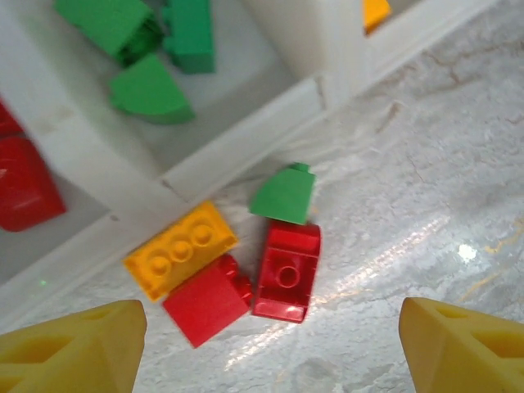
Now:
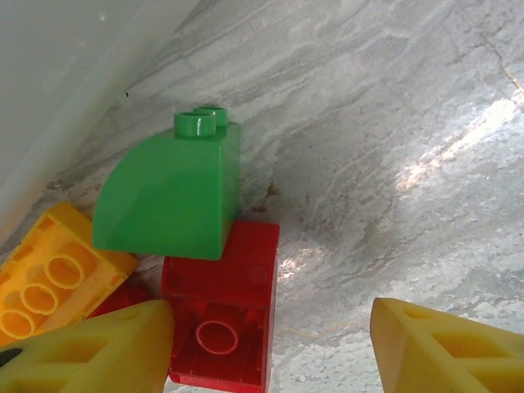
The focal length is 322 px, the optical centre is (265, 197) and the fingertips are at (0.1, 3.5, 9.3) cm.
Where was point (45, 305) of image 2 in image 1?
[183, 255]
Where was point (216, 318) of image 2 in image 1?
[290, 265]
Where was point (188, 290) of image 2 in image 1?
[281, 245]
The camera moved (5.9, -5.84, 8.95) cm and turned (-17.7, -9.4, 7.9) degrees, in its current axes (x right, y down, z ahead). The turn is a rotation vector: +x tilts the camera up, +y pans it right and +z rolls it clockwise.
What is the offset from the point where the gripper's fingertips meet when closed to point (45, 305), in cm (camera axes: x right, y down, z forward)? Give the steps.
In image 1: (183, 255)
Lens distortion: small
Corrected for the turn = (183, 255) rotated by (17.7, 9.4, -7.9) degrees = (240, 161)
Parallax in x = 240 - 45 = 195 px
Pixels from centre = 240 - 265 = -25 px
Depth = (focal length * move right - pixels from centre * move ahead) / parallax = (322 * 5.9 - (-25) * 8.95) / 195 = (1899.8 - (-223.75)) / 195 = 2123.55 / 195 = 10.9 cm
Right of the camera: about -7.6 cm
Down from the camera: about 3.7 cm
Offset = (right, down, depth) - fingertips = (-7.6, 3.7, 10.9) - (0.1, 3.5, 9.3) = (-7.7, 0.2, 1.6) cm
Would closing now pinch that exact spot? no
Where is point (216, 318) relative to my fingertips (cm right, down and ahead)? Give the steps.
In image 1: (290, 265)
Lens distortion: small
Corrected for the turn = (290, 265) rotated by (17.7, 9.4, -7.9) degrees = (346, 157)
Parallax in y = 157 - 318 = -161 px
Pixels from centre = 157 - 197 = -40 px
Depth = (focal length * move down - pixels from centre * move ahead) / parallax = (322 * (-5.84) - (-40) * 8.95) / (-161) = (-1880.48 - (-358)) / (-161) = -1522.48 / (-161) = 9.5 cm
Right of the camera = (x - centre x) * depth / focal length = (216 - 265) * 9.5 / 322 = -1.4 cm
Down from the camera = (y - centre y) * depth / focal length = (318 - 197) * 9.5 / 322 = 3.6 cm
Offset = (right, down, depth) - fingertips = (-1.4, 3.6, 9.5) - (0.1, 3.5, 9.3) = (-1.5, 0.1, 0.2) cm
Would closing now pinch that exact spot? yes
